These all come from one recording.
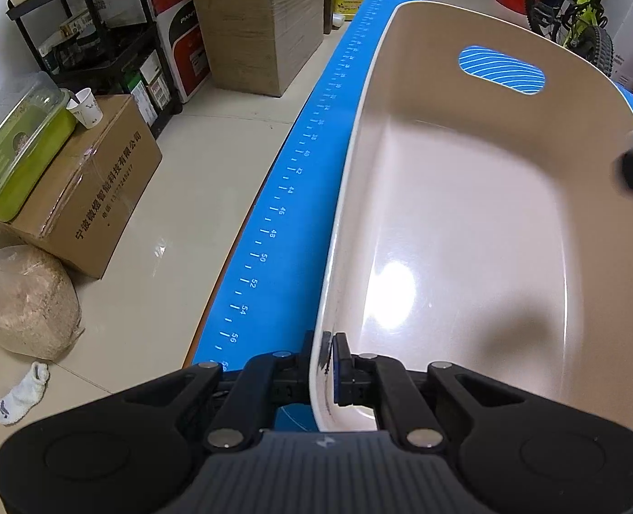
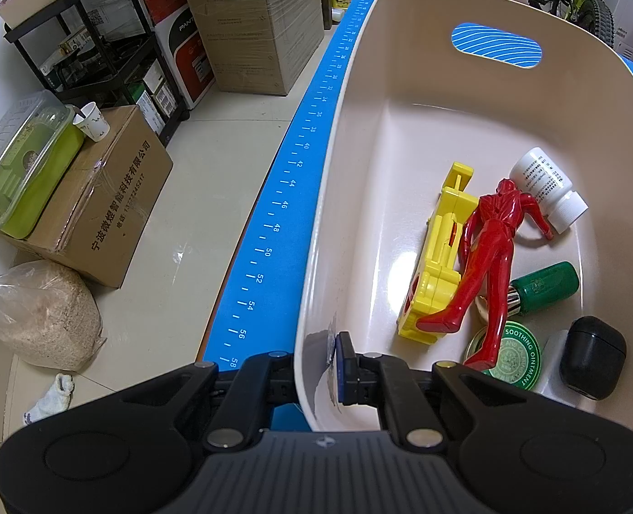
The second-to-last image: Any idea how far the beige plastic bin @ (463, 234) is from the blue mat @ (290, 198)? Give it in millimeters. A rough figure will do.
About 133 mm
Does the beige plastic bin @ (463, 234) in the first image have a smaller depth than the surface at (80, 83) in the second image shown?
Yes
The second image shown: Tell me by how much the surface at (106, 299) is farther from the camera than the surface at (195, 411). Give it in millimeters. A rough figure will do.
About 651 mm
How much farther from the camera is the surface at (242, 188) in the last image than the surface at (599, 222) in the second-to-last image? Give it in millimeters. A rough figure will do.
611 mm
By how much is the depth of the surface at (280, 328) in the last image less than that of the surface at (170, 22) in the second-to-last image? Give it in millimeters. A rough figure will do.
470 mm
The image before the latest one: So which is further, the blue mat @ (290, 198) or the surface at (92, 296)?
The surface at (92, 296)
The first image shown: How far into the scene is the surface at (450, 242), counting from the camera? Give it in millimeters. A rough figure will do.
About 233 mm
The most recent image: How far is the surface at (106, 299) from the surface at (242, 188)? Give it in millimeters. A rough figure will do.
About 445 mm
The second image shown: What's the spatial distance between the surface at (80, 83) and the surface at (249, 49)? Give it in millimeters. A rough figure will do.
About 475 mm
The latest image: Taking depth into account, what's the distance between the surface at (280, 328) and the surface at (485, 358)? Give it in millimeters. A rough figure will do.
About 125 mm
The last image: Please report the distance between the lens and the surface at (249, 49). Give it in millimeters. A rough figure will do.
About 795 mm
